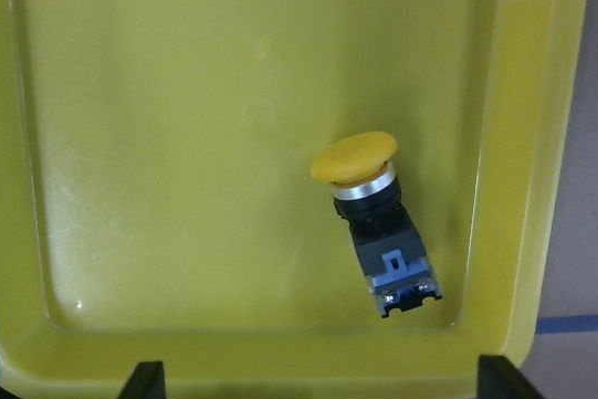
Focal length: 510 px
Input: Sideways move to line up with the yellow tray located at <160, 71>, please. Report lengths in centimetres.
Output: Left 6.6 cm
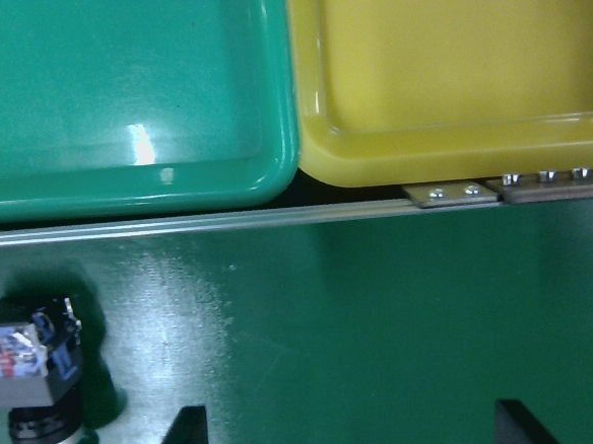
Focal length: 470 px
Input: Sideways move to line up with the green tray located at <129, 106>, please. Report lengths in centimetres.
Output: Left 10.7 cm
